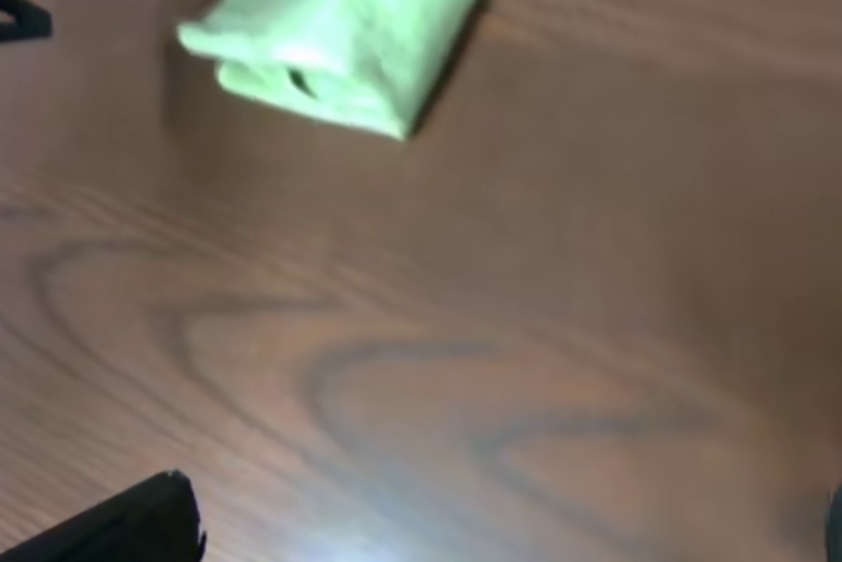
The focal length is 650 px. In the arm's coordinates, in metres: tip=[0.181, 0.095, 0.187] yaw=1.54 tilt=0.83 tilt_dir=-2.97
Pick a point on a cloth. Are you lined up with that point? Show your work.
Cloth: pixel (343, 31)
Spot straight below the gripper: (605, 542)
Offset right in the image ≈ -0.120 m
Offset up in the image ≈ 0.248 m
Image right, in the arm's axes = (cos(yaw), sin(yaw)) = (cos(1.54), sin(1.54)) = (0.031, 1.000)
Image up, in the arm's axes = (-sin(yaw), cos(yaw)) = (-1.000, 0.031)
Move = offset right × image right + offset up × image up = -0.120 × (0.031, 1.000) + 0.248 × (-1.000, 0.031) = (-0.252, -0.112) m
New position = tip + move = (0.181, 0.095) + (-0.252, -0.112) = (-0.071, -0.017) m
Length of the move = √((-0.252)² + (-0.112)²) = 0.276 m
Lined up (within 0.02 m)? 0.276 ≥ 0.02, so no
